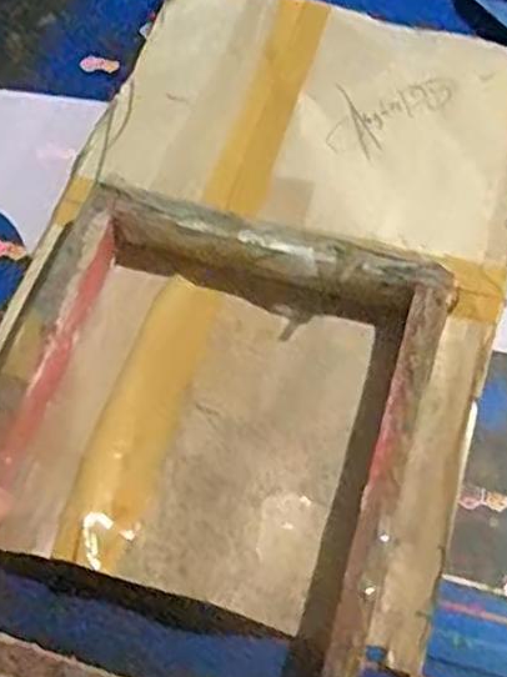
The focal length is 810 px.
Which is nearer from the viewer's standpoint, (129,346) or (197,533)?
(197,533)

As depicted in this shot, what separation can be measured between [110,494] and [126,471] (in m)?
0.018

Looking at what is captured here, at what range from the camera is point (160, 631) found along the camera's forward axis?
1.627 ft

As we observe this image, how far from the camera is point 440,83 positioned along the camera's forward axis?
0.674m

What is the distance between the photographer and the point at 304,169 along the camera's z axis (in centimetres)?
64.2

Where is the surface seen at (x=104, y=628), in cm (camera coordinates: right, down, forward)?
(-9.3, 18.1, 49.9)

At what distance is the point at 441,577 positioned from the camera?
0.488 m

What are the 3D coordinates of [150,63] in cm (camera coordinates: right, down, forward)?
(-9.0, -24.1, 71.6)

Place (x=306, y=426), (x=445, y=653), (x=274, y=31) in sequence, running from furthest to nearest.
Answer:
(x=274, y=31) > (x=306, y=426) > (x=445, y=653)

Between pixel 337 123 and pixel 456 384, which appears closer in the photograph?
pixel 456 384

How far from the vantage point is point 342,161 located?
0.644 m

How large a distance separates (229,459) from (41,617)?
152 mm

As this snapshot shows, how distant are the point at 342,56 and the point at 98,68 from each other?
217 mm

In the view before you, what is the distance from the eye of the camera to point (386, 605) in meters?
0.486

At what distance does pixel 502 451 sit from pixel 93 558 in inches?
10.72

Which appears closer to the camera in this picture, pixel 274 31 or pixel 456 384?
pixel 456 384

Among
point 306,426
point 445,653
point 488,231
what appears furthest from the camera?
point 488,231

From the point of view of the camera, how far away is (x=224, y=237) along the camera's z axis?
1.876 feet

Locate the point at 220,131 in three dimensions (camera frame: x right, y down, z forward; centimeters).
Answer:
(-2.7, -17.0, 66.9)

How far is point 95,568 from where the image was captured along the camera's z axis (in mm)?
484

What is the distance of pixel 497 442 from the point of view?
1.749 feet

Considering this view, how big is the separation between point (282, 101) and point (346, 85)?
55 mm

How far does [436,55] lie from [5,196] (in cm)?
38.2
